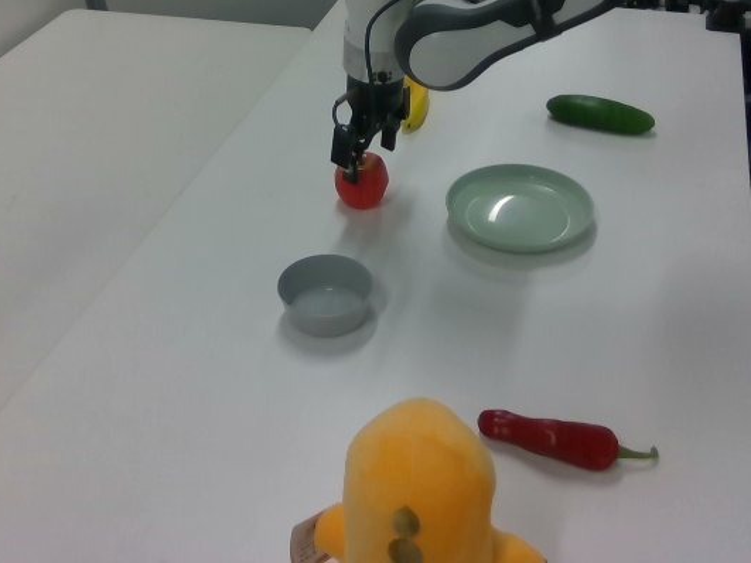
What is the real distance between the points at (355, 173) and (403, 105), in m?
0.120
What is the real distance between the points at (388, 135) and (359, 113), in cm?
12.1
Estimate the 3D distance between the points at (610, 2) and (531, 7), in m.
0.078
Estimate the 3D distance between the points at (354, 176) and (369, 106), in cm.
11.5
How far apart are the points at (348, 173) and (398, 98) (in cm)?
12.9
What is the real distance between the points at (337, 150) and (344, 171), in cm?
4.6
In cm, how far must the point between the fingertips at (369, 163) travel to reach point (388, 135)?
5.0
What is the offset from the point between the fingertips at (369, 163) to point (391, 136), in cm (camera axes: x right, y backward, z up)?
3.1, -0.5, 3.9
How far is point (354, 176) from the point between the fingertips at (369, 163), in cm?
5.2
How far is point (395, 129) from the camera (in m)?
1.228
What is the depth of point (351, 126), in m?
1.131
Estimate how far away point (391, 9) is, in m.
1.006
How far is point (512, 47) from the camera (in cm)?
91.8
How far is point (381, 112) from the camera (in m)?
1.121
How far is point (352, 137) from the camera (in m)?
1.128
